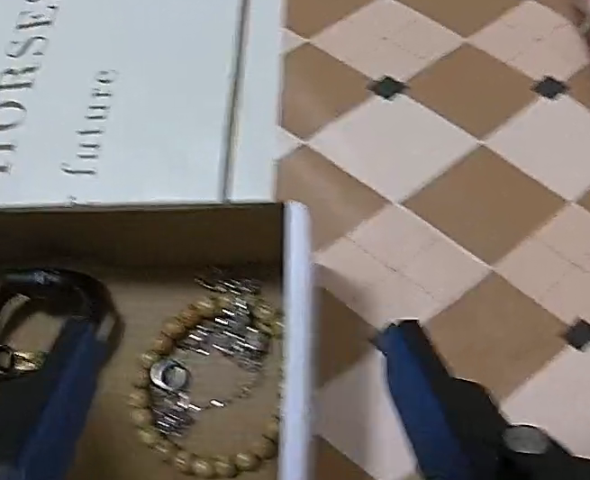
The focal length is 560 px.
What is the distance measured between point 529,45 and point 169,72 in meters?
0.19

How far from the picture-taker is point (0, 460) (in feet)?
0.23

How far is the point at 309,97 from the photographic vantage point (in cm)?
26.7

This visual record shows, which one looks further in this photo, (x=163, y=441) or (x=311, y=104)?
(x=311, y=104)

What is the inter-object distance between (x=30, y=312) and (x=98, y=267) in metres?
0.04

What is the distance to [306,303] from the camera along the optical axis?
16.3 centimetres

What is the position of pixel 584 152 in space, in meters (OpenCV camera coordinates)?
(0.140, -0.039, 0.240)

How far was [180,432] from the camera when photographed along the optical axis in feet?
0.72

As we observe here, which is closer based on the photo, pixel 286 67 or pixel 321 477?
pixel 321 477

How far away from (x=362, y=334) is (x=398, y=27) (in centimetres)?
15.9

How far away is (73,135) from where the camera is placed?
0.28m

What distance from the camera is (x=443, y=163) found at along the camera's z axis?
24.8 centimetres

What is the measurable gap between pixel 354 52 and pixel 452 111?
0.06 meters

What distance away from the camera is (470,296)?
22.8 cm

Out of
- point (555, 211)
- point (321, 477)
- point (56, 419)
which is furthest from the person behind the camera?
point (555, 211)

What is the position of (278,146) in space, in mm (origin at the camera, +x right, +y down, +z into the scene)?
(-7, -44, 260)

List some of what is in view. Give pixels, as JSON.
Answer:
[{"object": "ring", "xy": [169, 374]}]

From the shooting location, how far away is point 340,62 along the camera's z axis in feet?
0.89
